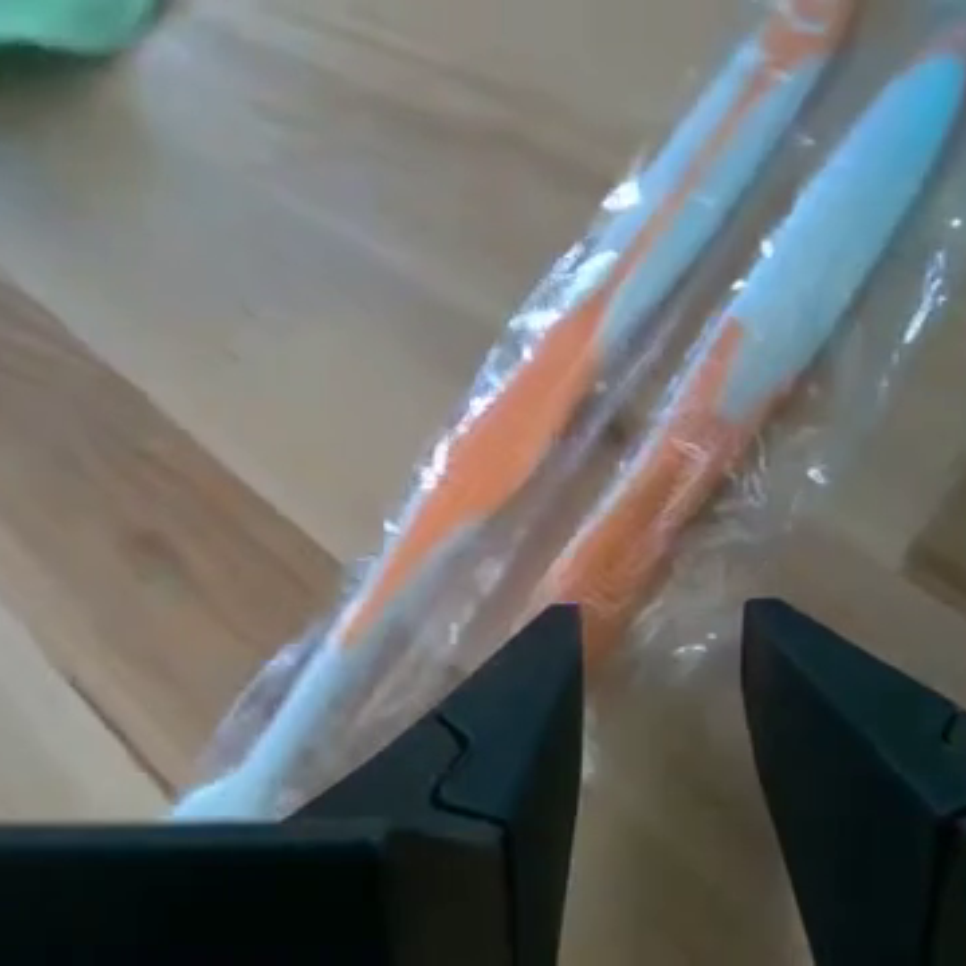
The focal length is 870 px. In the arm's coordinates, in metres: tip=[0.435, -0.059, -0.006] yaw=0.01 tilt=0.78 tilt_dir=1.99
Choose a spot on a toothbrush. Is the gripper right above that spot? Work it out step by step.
Toothbrush: pixel (766, 334)
Spot straight below the gripper: (687, 634)
Offset right in the image ≈ 0.013 m
Offset up in the image ≈ 0.039 m
Image right, in the arm's axes = (cos(yaw), sin(yaw)) = (cos(0.01), sin(0.01)) = (1.000, 0.010)
Image up, in the arm's axes = (-sin(yaw), cos(yaw)) = (-0.010, 1.000)
Move = offset right * image right + offset up * image up = 0.013 * (1.000, 0.010) + 0.039 * (-0.010, 1.000) = (0.013, 0.039) m
Target = tip + move = (0.435, -0.059) + (0.013, 0.039) = (0.448, -0.020) m
Distance to move = sqrt(0.013^2 + 0.039^2) = 0.041 m
Lined up (within 0.02 m)? 0.041 >= 0.02, so no
